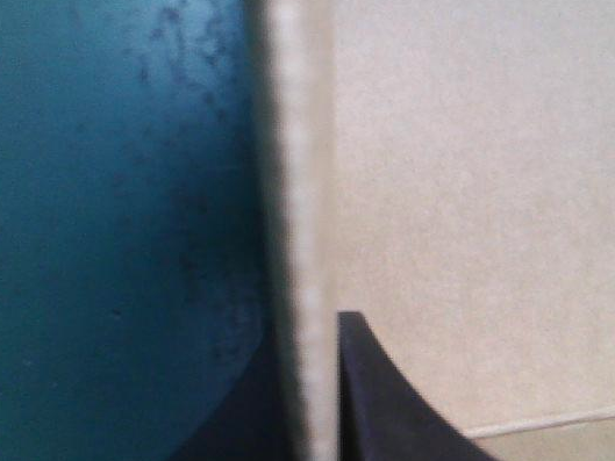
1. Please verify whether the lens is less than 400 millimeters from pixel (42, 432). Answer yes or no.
Yes.
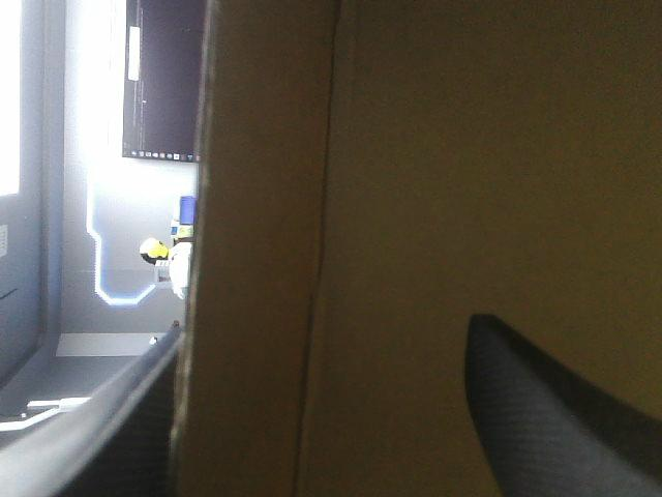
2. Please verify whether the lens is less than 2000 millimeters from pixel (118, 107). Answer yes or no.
No.
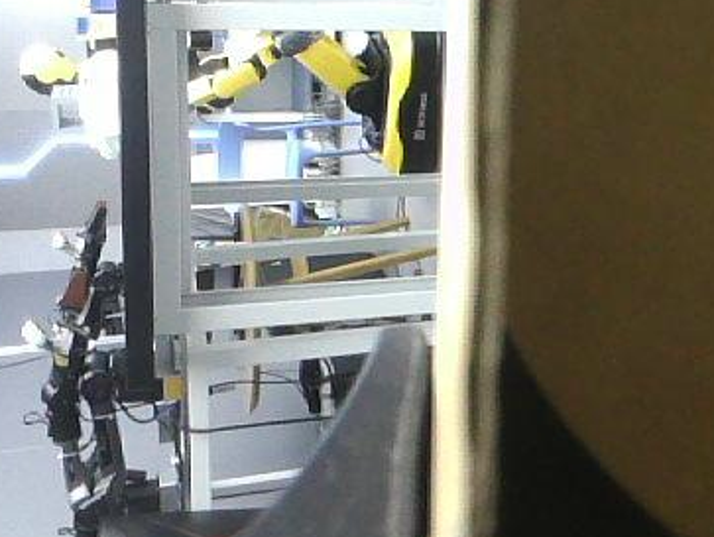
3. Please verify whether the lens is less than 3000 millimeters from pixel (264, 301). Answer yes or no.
Yes.
